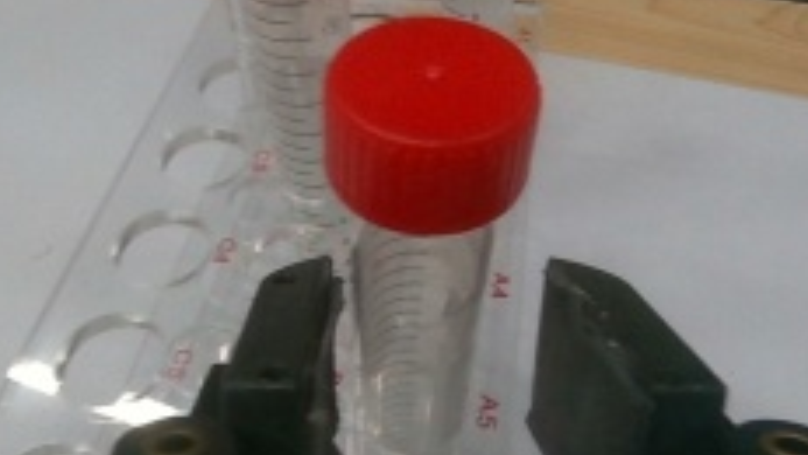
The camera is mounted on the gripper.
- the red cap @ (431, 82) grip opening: 0.7 inches
